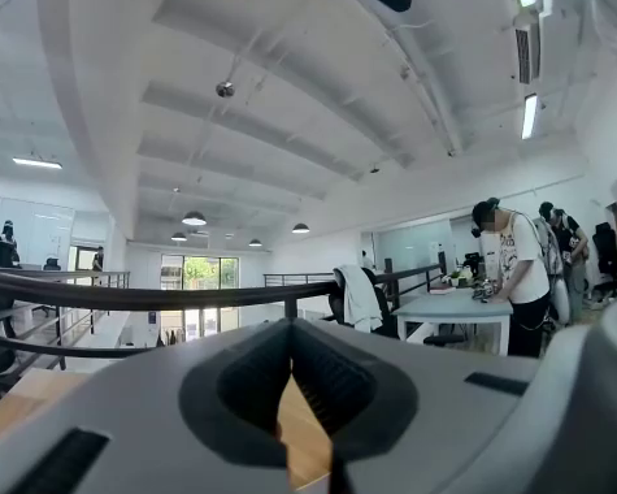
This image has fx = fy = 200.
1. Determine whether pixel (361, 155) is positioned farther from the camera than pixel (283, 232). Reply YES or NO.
NO
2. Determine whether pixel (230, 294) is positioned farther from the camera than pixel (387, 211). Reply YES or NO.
NO
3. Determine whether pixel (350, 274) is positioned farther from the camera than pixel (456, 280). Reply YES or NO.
NO
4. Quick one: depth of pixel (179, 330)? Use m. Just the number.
6.26
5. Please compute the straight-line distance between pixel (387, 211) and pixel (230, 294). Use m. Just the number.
5.09
